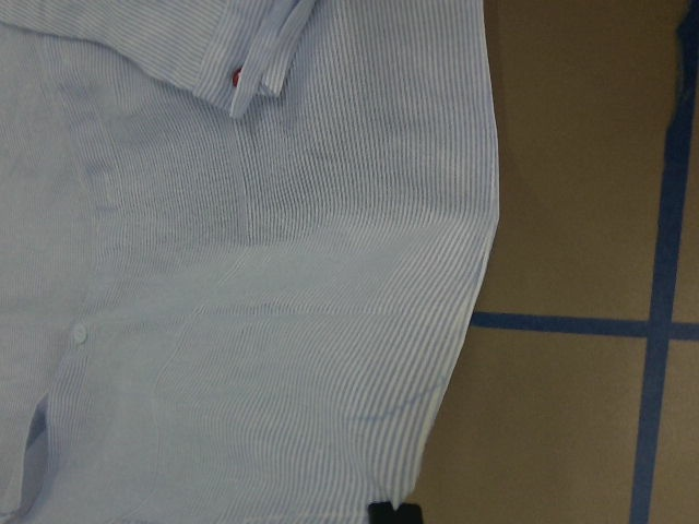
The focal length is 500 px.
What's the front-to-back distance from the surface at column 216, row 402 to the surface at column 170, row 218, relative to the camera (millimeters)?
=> 65 millimetres
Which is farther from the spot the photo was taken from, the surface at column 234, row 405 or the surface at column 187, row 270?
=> the surface at column 187, row 270
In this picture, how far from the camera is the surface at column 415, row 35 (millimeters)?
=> 239 millimetres
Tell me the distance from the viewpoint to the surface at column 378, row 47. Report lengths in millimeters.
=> 247 millimetres
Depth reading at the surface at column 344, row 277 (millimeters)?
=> 265 millimetres
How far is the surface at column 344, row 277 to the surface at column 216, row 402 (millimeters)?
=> 95 millimetres
